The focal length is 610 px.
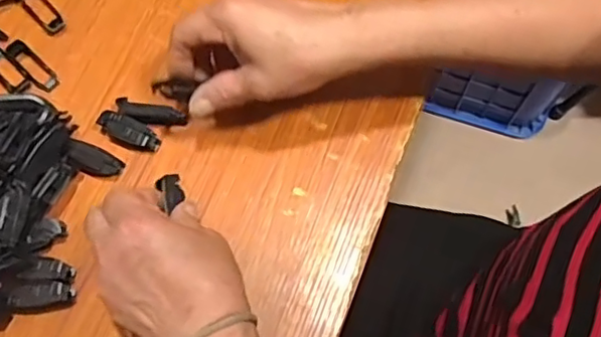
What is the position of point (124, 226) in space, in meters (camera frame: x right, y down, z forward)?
(-0.103, 0.034, 0.355)

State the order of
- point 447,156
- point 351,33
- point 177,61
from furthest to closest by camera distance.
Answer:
point 447,156 → point 177,61 → point 351,33

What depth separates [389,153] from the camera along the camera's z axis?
46.0 centimetres

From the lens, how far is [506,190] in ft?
3.322

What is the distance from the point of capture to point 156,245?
350 millimetres

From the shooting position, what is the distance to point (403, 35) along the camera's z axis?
1.246 ft

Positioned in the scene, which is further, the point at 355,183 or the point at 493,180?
the point at 493,180

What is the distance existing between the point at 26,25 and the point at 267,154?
23.6cm

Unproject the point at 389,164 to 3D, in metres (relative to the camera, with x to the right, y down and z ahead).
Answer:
(0.067, -0.003, 0.459)

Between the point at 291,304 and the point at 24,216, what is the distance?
0.195 metres

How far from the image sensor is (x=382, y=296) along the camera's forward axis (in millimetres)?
606

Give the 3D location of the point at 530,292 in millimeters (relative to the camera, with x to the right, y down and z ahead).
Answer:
(117, 63, 309)

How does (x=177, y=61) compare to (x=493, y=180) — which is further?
(x=493, y=180)

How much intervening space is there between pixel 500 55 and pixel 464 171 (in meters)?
0.637

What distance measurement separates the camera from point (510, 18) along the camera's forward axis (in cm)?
38.5

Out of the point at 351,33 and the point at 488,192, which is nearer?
the point at 351,33

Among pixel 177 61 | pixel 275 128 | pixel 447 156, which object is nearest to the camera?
pixel 177 61

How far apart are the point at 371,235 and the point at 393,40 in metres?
0.143

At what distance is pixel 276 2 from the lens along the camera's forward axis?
387mm

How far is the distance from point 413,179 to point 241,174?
608 millimetres

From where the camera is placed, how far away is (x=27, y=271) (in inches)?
16.55

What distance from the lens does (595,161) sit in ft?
3.193

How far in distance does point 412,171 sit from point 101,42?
62.9 centimetres
